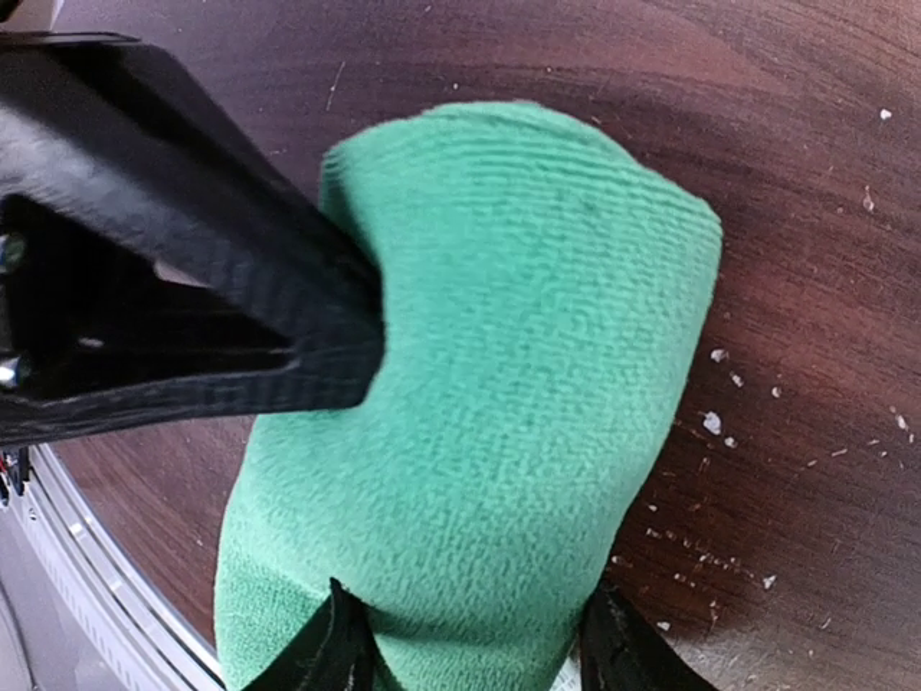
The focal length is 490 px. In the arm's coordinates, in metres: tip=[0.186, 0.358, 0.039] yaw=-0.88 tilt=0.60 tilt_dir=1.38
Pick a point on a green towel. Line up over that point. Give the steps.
Green towel: pixel (549, 269)
Spot straight below the gripper: (475, 603)
Offset right in the image ≈ 0.021 m
Offset up in the image ≈ 0.063 m
Image right, in the arm's axes = (cos(yaw), sin(yaw)) = (cos(-0.88), sin(-0.88)) = (0.637, -0.771)
Image up, in the arm's axes = (-sin(yaw), cos(yaw)) = (0.771, 0.637)
Move = offset right * image right + offset up * image up = 0.021 * (0.637, -0.771) + 0.063 * (0.771, 0.637) = (0.062, 0.024) m
Target = tip + move = (0.186, 0.358) + (0.062, 0.024) = (0.248, 0.382) m
Distance to move = sqrt(0.062^2 + 0.024^2) = 0.066 m
Lined up before the move (within 0.02 m)? 0.066 >= 0.02, so no
